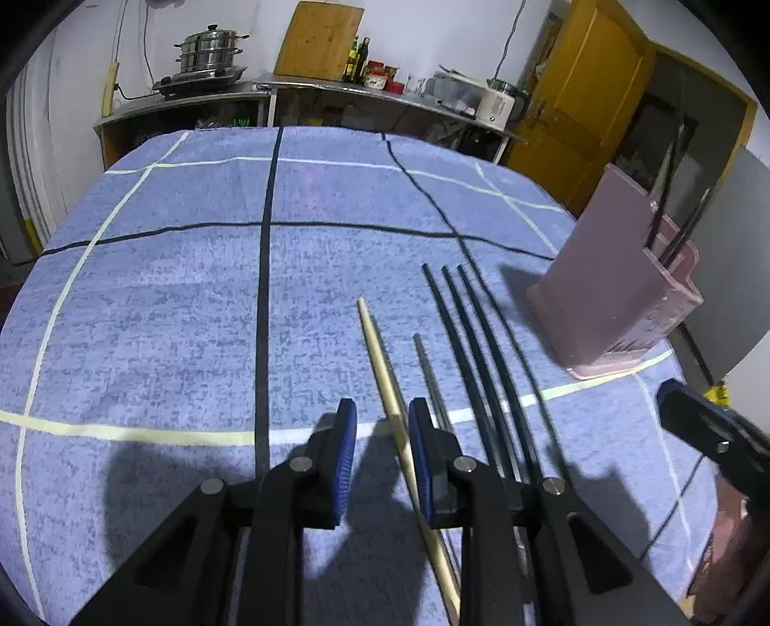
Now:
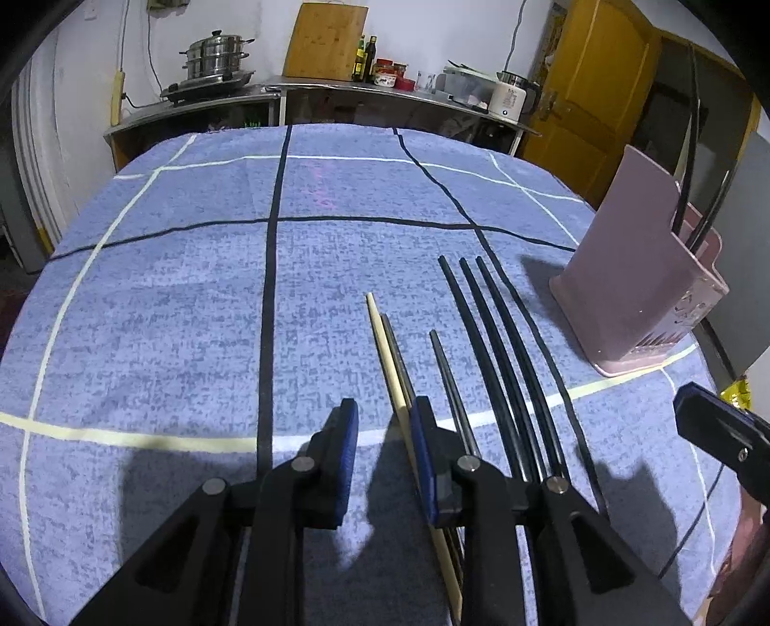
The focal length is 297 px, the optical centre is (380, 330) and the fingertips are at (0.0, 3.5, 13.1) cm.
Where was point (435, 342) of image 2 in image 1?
[419, 344]
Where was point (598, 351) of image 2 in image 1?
[572, 356]
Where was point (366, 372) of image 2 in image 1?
[354, 371]
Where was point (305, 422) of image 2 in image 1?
[299, 416]
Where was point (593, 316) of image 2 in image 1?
[567, 323]
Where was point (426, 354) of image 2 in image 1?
[410, 355]
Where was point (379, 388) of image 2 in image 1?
[367, 386]
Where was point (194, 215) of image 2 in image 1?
[188, 215]
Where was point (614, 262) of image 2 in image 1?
[589, 274]
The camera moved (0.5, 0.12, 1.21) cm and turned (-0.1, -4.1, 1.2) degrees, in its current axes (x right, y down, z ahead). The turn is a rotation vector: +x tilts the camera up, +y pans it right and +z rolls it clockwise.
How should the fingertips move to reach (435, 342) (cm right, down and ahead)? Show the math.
Same point in image 1: (419, 344)
Lens distortion: small
Without the rotation = (419, 344) rotated by (0.1, 4.1, -1.2) degrees = (441, 343)
Shift in x = 441 − 435 = 6 px, too small to triangulate
Depth by eye ≈ 15.6 cm
Right of the camera = (x − centre x) × depth / focal length = (435 − 380) × 15.6 / 297 = 2.9 cm
Down from the camera = (y − centre y) × depth / focal length = (342 − 330) × 15.6 / 297 = 0.6 cm
Offset = (right, down, depth) − fingertips = (2.9, 0.6, 15.6) − (0.0, 3.5, 13.1) = (2.9, -2.9, 2.5) cm
Between the fingers? no
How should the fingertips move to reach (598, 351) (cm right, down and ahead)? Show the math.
Same point in image 1: (572, 356)
Lens distortion: too large to triangulate
Depth by eye ≈ 16.9 cm
Right of the camera ≈ 15.5 cm
Down from the camera ≈ 1.5 cm
Offset = (right, down, depth) − fingertips = (15.5, 1.5, 16.9) − (0.0, 3.5, 13.1) = (15.5, -2.0, 3.8) cm
Between the fingers? no
